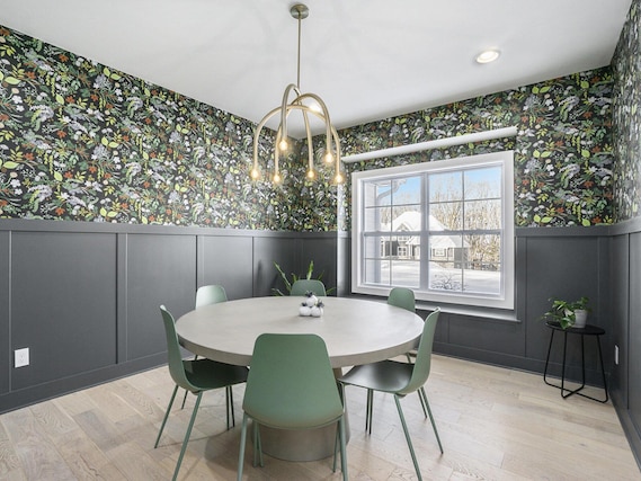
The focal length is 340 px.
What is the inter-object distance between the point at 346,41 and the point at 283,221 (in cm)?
258

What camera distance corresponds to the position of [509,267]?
3.51 metres

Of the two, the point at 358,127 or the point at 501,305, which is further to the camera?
the point at 358,127

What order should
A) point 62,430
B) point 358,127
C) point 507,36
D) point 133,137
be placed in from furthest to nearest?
point 358,127
point 133,137
point 507,36
point 62,430

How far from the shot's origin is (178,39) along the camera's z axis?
247 centimetres

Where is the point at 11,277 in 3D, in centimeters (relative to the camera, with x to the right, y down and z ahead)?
(-216, 26, 231)

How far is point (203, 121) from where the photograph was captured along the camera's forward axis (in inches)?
143

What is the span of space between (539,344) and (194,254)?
3390 mm

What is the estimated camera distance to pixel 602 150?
295cm

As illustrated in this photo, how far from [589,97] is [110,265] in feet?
14.1

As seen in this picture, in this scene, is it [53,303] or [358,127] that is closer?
[53,303]

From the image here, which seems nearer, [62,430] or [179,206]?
[62,430]

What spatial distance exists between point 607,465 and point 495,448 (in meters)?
0.54

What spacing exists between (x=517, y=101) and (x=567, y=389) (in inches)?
100

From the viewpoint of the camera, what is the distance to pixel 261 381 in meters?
1.38

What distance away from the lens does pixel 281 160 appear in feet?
15.3

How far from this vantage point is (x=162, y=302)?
3.25m

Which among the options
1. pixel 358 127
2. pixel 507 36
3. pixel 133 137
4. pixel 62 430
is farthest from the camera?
pixel 358 127

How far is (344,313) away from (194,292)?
1943mm

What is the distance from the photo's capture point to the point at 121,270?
2.92 meters

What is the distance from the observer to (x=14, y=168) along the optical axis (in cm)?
234

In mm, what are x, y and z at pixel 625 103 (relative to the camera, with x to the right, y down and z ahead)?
(2036, -920, 2395)

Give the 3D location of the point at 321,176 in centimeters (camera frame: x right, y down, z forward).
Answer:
(0, -86, 463)
